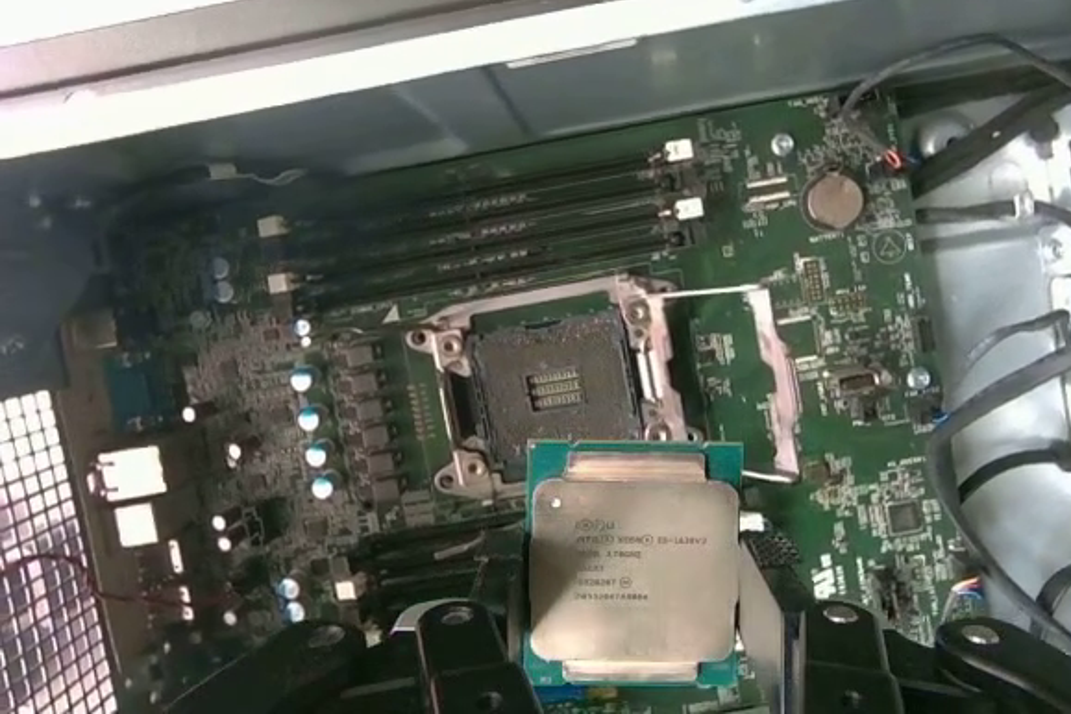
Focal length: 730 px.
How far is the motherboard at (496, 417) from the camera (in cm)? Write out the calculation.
Physical span ≈ 28.6 cm
Endpoints: (196, 457), (933, 360)
Apparent span = sqrt((933 - 196)^2 + (457 - 360)^2) = 743 px
Distance from the camera = focal length * physical span / apparent span = 730 * 28.6 / 743 = 28.1 cm
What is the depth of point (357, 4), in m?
0.124
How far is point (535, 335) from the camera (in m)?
0.277
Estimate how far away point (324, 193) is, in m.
0.278
